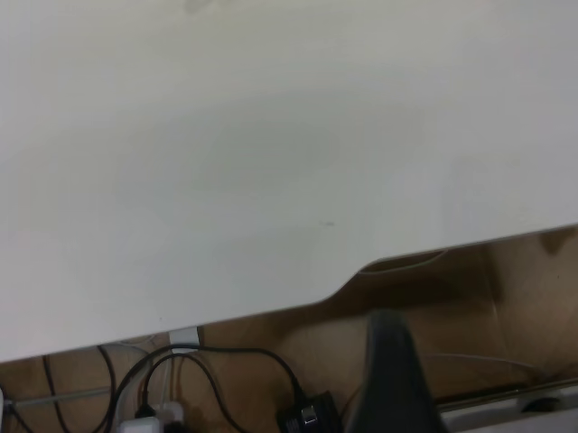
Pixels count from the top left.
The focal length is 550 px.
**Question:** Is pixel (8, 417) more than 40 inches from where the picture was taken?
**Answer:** Yes

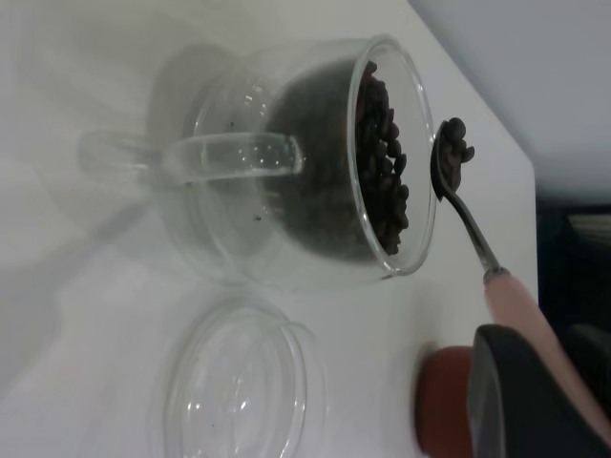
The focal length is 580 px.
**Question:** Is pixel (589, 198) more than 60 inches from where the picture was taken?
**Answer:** No

